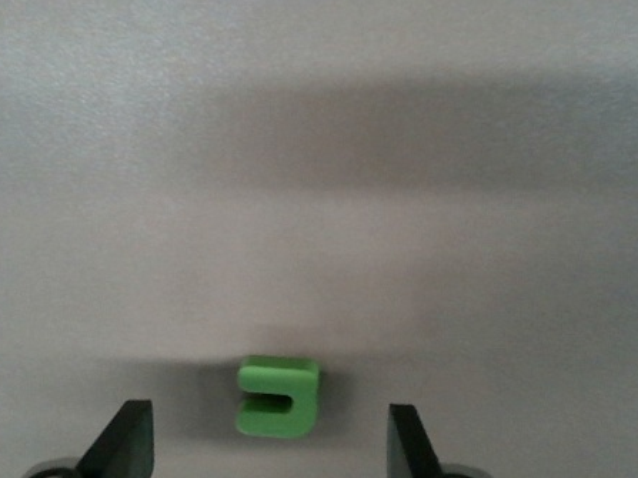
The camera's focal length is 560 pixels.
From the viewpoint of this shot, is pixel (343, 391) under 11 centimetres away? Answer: No
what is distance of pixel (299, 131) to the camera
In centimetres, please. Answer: It's 15.6 centimetres away.
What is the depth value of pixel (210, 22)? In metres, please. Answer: Roughly 0.149 metres.
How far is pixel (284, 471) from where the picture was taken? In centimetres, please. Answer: Looks like 18.2 centimetres.
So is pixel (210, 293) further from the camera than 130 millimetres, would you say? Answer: Yes
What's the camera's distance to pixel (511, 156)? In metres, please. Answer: Roughly 0.158 metres.
